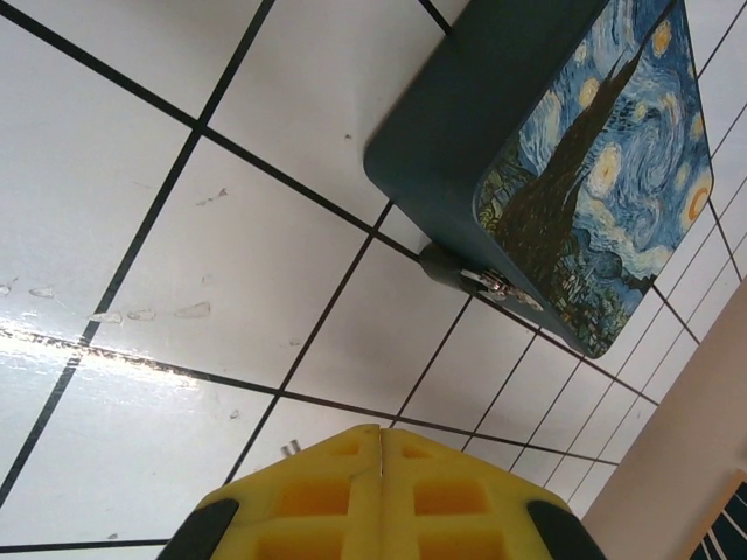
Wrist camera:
- Is the gripper's fingertip position past the painted blue box at pixel (549, 175) after moving 50 mm forward? Answer yes or no.
- No
- Which way does the painted blue box at pixel (549, 175) need to move, left or right, to be horizontally centred in the photo?
- Left
- Looking at the picture, is the painted blue box at pixel (549, 175) down or up from the padlock at pixel (473, 274)? Just say which.
- Up
- If only the padlock at pixel (473, 274) can move, must it move right to line up with the gripper? Answer yes or no.
- No
